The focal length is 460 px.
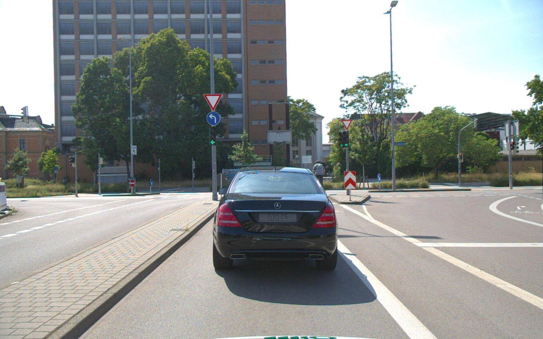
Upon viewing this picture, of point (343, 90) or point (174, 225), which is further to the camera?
point (343, 90)

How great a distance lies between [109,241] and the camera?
880cm

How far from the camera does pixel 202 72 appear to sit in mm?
58841

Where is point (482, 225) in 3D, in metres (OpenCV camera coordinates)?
(5.64, 1.53, 12.47)

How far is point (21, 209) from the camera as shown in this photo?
21.5 metres

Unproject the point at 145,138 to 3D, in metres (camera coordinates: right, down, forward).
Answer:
(-16.00, -3.29, 55.86)

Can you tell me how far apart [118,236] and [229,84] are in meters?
54.2

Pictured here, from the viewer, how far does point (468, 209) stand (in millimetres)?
16934

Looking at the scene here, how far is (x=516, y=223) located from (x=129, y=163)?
57151mm

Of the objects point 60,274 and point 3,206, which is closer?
point 60,274

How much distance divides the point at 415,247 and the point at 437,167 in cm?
4710

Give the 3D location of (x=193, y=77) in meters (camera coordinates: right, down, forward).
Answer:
(-10.55, -10.81, 58.28)

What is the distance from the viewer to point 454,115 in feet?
162

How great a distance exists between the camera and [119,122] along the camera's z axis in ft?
188

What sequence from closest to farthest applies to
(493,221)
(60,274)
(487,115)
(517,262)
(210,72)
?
(60,274), (517,262), (493,221), (210,72), (487,115)

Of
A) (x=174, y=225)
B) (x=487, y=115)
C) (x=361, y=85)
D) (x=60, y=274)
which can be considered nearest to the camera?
(x=60, y=274)

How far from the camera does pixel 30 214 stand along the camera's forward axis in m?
18.6

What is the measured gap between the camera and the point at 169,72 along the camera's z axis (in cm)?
5796

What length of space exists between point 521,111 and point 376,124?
2331 cm

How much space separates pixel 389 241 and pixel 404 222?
12.0 ft

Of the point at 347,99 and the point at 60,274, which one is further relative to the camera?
the point at 347,99

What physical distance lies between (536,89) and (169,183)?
45791 mm

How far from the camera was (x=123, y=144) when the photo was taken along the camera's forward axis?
179 feet
